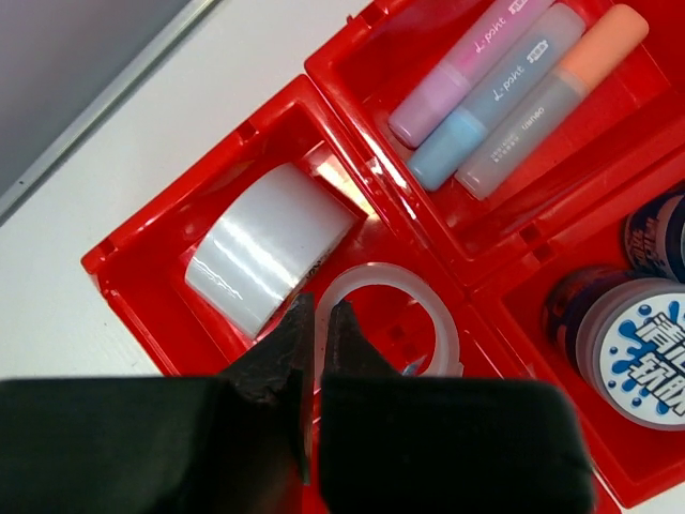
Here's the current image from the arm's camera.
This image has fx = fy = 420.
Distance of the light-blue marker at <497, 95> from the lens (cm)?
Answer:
22.3 centimetres
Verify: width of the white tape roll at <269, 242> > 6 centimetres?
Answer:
no
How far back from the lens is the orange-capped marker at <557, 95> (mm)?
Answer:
219 millimetres
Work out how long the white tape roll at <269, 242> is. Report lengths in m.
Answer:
0.076 metres
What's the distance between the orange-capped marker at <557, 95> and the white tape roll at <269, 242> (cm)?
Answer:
16.8 centimetres
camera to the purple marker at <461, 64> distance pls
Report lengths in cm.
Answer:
22.3 centimetres
